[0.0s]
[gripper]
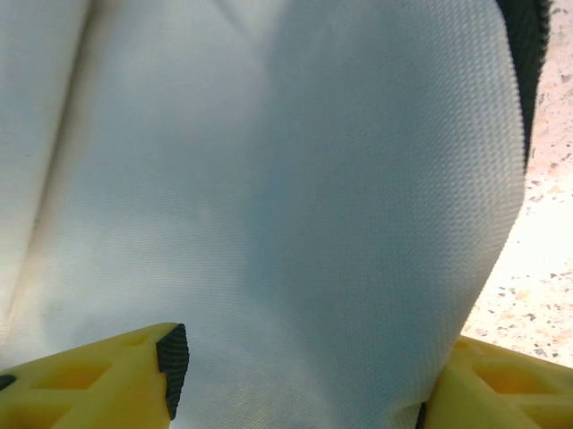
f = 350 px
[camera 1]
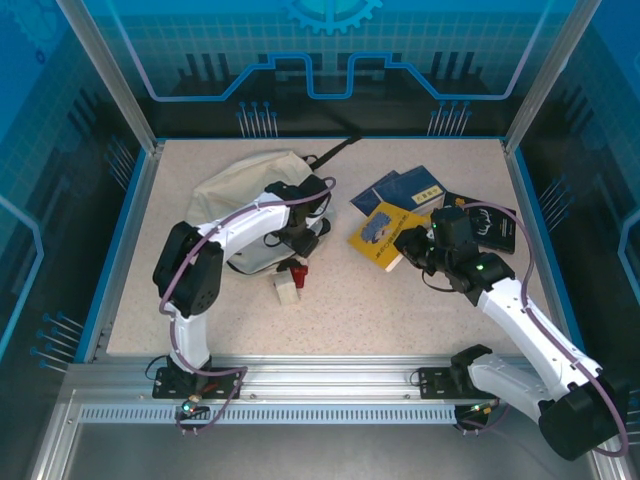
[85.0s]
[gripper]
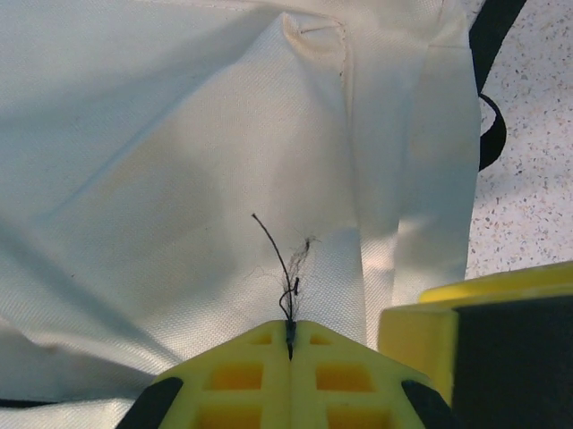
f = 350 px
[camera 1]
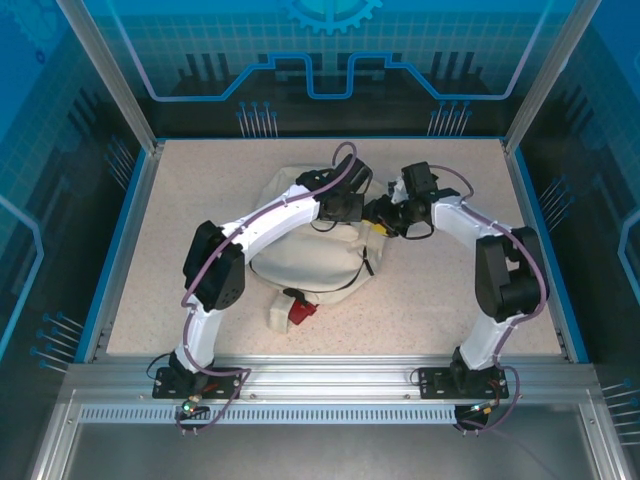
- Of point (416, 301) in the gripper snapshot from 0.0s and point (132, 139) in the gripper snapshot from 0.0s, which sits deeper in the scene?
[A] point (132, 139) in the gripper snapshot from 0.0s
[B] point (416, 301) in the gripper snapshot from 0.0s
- A
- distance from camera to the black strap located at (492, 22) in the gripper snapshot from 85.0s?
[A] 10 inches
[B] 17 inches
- A
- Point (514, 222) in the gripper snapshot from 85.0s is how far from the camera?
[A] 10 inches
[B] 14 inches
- A
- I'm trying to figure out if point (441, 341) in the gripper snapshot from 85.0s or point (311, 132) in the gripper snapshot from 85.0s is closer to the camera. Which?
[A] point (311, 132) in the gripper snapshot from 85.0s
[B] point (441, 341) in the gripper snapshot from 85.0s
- B
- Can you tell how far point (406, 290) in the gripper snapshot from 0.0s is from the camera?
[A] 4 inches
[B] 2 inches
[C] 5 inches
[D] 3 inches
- D
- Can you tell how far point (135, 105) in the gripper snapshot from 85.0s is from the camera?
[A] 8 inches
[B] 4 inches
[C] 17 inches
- A
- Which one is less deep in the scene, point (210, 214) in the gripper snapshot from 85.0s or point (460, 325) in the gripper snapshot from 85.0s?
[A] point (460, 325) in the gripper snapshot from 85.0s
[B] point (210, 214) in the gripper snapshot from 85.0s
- A
